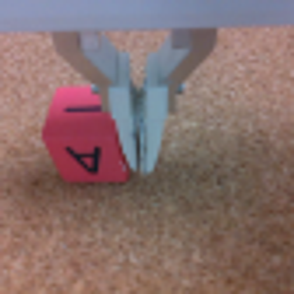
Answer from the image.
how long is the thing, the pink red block Approximately 4.6 centimetres.
